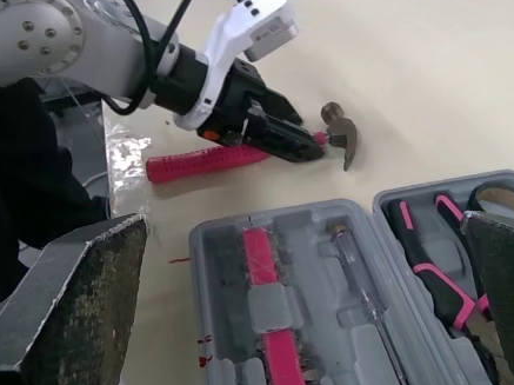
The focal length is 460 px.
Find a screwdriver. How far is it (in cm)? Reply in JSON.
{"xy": [344, 240], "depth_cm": 31.1}
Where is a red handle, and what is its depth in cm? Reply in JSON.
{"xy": [162, 170], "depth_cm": 37.9}
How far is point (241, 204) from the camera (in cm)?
35.8
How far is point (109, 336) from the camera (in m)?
0.08
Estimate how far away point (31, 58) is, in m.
0.28
